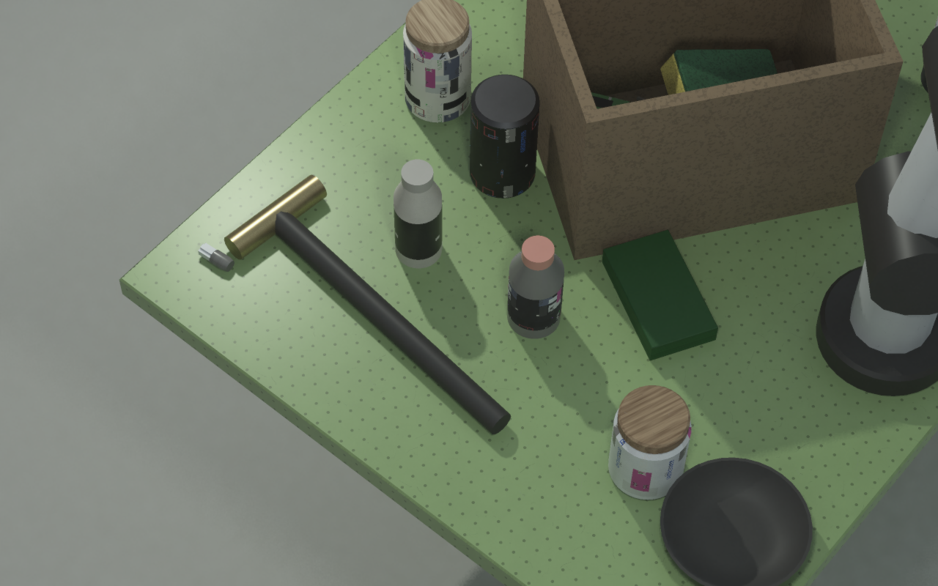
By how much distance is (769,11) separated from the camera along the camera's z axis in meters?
2.16

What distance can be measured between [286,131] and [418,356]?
1.024ft

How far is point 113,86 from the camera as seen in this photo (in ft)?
9.82

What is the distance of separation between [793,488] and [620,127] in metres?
0.36

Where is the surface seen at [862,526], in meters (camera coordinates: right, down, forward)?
(0.482, 0.286, 2.632)

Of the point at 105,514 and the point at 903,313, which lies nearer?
the point at 903,313

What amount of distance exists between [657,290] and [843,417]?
8.37 inches

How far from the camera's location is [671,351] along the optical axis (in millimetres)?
2036

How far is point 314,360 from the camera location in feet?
6.67

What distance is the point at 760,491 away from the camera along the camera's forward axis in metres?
1.95

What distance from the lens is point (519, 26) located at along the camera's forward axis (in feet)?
7.41

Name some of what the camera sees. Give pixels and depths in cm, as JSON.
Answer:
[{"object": "jar", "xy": [437, 60], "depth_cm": 209.8}, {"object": "bottle", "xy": [535, 289], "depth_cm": 198.0}]

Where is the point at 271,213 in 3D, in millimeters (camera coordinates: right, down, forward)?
(-193, -78, 2093)

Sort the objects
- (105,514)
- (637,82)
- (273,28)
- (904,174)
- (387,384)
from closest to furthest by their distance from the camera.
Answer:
(904,174) → (387,384) → (637,82) → (105,514) → (273,28)

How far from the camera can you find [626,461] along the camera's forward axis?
190.7 cm

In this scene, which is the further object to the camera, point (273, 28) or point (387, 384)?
point (273, 28)

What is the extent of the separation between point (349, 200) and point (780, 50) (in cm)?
47.5

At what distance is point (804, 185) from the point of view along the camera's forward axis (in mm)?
2089
